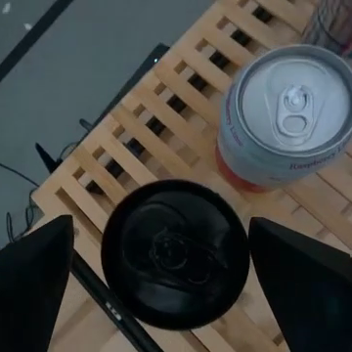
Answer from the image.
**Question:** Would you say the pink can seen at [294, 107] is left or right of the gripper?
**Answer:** right

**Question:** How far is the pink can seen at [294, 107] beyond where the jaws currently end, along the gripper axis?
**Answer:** 0.047 m

